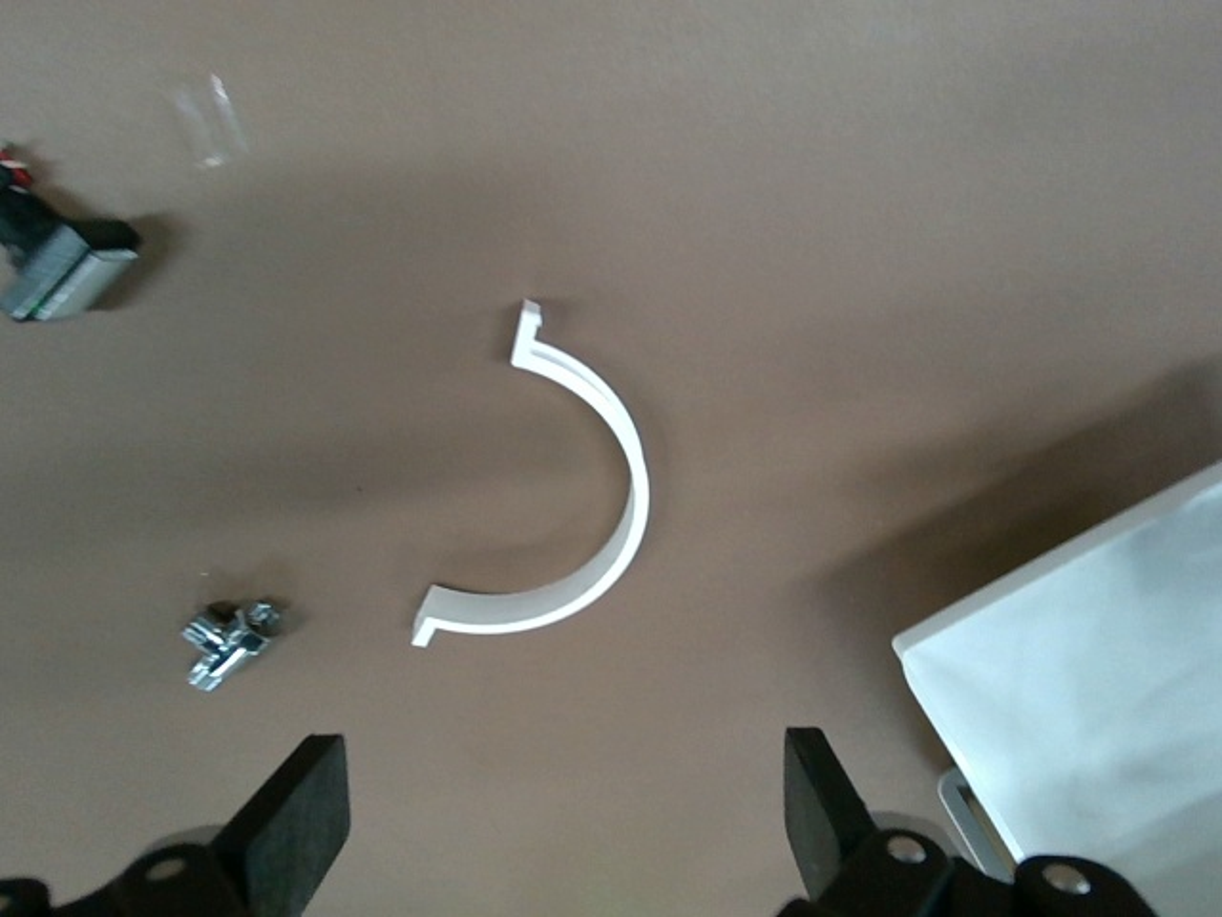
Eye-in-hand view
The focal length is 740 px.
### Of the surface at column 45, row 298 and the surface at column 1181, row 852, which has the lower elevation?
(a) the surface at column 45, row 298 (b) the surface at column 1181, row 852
a

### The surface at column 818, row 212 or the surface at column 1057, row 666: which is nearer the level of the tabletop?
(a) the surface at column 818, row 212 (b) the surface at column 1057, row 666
a

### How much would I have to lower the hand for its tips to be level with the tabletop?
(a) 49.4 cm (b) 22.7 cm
b

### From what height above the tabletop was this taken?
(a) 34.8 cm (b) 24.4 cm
a

